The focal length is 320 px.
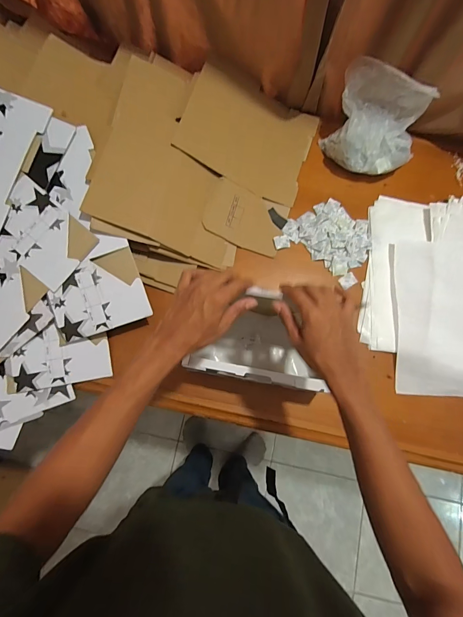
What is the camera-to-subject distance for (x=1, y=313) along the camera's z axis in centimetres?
62.1

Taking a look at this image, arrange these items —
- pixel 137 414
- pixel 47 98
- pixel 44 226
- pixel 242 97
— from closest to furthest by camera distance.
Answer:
pixel 137 414 < pixel 44 226 < pixel 47 98 < pixel 242 97

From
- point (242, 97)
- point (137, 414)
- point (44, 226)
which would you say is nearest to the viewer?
point (137, 414)

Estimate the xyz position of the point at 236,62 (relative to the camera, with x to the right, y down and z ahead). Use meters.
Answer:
(0.011, -0.593, 0.764)

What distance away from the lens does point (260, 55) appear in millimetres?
712

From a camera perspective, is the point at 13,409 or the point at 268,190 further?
the point at 268,190

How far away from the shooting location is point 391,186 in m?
0.79

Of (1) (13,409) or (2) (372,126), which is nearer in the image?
(1) (13,409)

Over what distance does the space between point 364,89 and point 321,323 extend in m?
0.61

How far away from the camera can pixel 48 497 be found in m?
0.32

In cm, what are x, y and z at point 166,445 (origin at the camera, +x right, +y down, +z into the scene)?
(-27.7, 58.3, 135.6)

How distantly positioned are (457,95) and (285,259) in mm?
519

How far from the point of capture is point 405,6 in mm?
566

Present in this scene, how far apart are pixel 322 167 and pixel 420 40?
28.6 cm

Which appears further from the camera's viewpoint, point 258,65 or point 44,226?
point 258,65

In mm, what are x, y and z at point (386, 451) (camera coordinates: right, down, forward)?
(184, 170, 377)

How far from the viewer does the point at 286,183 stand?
2.576 feet

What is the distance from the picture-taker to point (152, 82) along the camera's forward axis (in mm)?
686

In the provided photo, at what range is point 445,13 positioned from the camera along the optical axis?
574mm

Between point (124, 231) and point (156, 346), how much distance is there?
35.3 cm

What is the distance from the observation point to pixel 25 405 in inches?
25.70

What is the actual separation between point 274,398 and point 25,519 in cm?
47.3

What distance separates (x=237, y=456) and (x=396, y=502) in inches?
41.27
